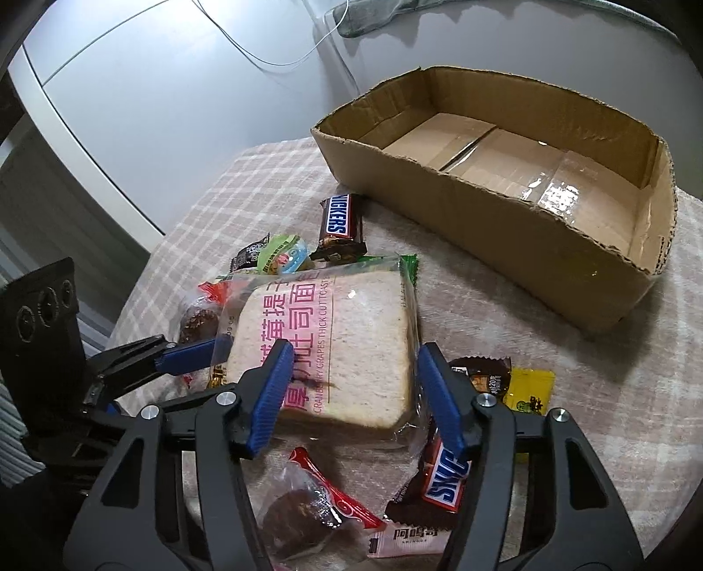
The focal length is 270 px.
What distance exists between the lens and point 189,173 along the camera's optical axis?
390 millimetres

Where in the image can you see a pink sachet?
(413, 536)

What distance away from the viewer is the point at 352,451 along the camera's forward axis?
0.388 feet

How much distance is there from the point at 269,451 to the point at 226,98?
0.56 m

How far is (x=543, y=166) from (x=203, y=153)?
19.85 inches

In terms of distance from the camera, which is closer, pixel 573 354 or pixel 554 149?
pixel 573 354

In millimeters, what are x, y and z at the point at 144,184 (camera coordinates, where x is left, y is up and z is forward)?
(341, 153, 327)

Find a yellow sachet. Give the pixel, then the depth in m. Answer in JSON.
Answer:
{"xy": [529, 390], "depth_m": 0.100}

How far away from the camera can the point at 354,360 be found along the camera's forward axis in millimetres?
111

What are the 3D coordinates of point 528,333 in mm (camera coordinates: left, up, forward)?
(-93, -30, 120)

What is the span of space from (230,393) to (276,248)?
0.462 feet

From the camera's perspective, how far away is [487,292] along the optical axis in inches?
5.59

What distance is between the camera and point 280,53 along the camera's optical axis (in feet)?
1.46

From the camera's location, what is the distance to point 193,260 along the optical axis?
0.28 metres

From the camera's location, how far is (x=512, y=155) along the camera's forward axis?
0.621 feet

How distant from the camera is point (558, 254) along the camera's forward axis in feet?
0.29

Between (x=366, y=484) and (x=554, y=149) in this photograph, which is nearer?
(x=366, y=484)

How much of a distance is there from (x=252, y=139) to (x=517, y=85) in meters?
0.49

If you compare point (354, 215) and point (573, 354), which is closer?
point (573, 354)
